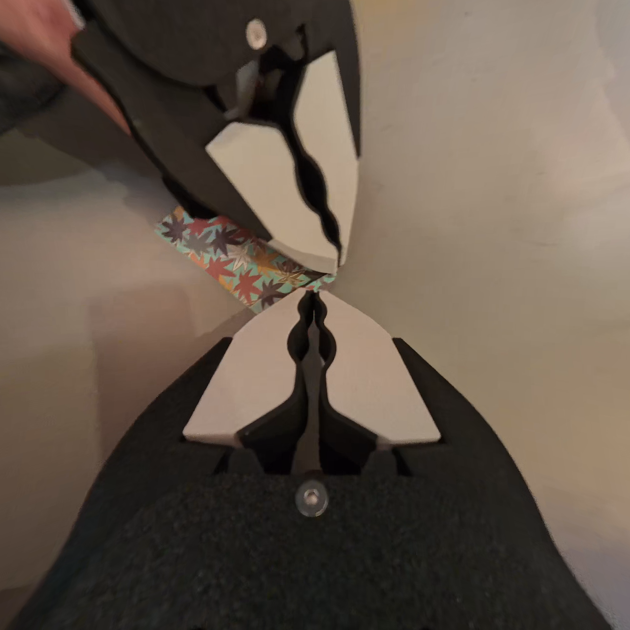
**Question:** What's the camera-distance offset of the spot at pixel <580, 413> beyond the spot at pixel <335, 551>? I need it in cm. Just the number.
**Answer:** 12.6

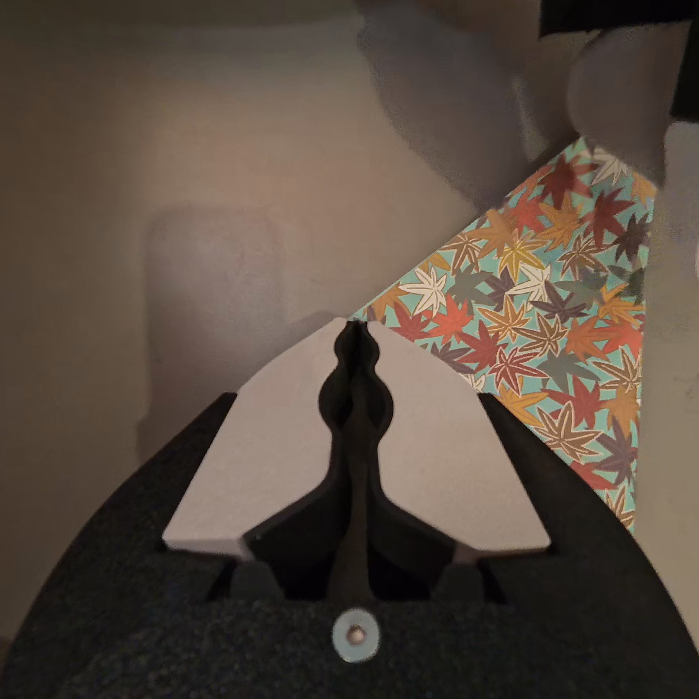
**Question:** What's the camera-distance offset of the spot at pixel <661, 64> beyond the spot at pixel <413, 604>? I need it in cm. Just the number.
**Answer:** 3.3

